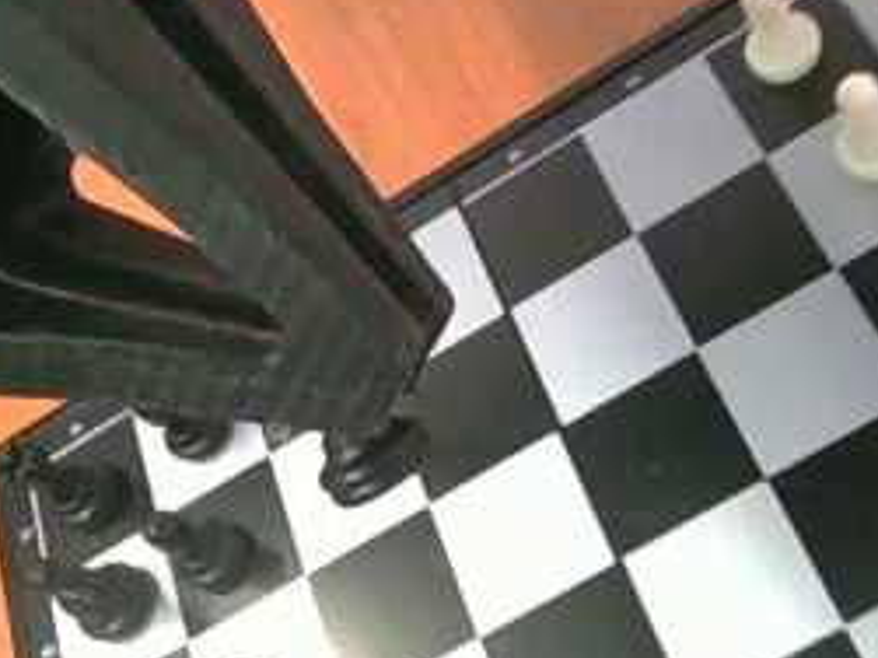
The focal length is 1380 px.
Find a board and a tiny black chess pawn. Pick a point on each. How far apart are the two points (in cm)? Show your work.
Board: pixel (718, 554), depth ≈ 25.7 cm
Tiny black chess pawn: pixel (208, 551), depth ≈ 29.6 cm
Gap in the image plane ≈ 10.5 cm
Depth gap = 29.6 - 25.7 = 3.9 cm
Distance = √(gap in the image plane² + depth gap²) = √(10.5² + 3.9²) = 11.2 cm
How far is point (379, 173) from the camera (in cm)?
35.1
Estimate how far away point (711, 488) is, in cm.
26.2
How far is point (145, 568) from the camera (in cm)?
31.1
